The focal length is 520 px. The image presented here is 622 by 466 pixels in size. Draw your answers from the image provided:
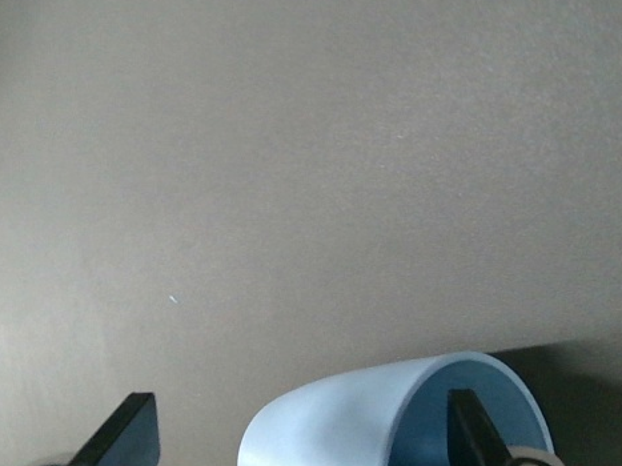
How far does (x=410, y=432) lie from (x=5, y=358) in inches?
27.30

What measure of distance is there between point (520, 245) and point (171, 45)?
0.234m

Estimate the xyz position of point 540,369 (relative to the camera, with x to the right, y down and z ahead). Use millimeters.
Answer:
(78, 47, 172)

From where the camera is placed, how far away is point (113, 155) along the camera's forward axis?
0.381 metres

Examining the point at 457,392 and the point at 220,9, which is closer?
the point at 457,392

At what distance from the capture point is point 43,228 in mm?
521

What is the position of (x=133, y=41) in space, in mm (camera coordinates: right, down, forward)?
(-114, -124, 338)

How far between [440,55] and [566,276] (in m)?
0.088

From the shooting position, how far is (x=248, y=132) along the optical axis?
26.7 centimetres

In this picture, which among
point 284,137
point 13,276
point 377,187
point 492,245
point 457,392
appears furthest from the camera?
point 13,276

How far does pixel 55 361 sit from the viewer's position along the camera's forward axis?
1.835ft

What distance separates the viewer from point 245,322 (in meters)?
0.294

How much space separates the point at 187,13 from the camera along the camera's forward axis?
0.953 feet

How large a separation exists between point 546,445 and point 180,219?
0.240 metres

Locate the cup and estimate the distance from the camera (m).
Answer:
(333, 450), 0.150 m

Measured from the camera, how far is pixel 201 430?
0.347 metres

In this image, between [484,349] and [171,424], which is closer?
[484,349]

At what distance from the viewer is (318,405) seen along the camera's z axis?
0.170 meters
